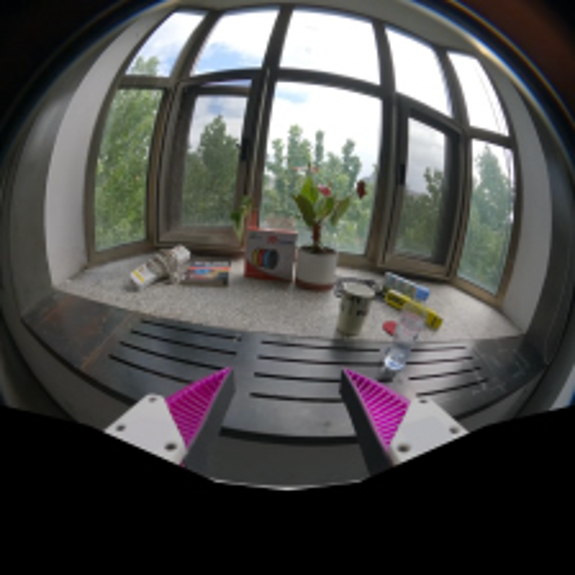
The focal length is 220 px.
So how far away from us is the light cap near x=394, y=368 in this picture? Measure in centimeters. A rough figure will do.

about 49 centimeters

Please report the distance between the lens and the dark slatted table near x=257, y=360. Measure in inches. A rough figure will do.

about 20 inches

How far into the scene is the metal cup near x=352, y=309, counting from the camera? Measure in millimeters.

about 588 millimeters

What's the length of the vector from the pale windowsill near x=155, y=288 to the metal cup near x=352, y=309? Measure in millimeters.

about 711 millimeters

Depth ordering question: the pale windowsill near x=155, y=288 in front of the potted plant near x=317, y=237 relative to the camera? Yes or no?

yes

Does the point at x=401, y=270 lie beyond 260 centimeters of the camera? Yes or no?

no

